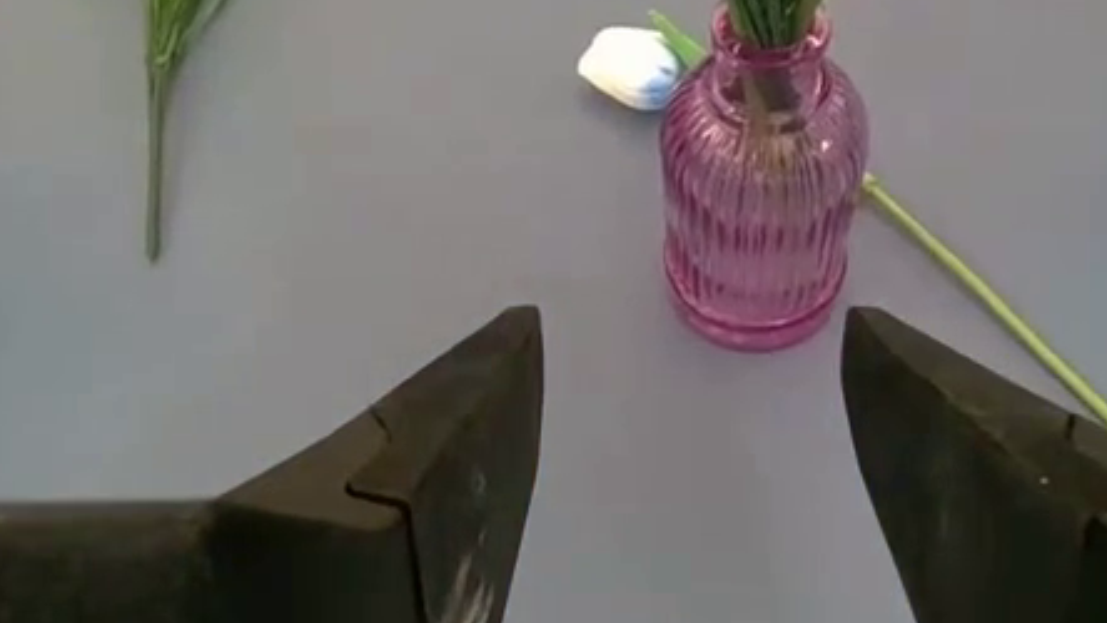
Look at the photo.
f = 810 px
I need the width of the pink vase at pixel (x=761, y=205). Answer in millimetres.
I'd estimate 56 mm.
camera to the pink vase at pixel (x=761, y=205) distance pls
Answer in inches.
Roughly 8.8 in.
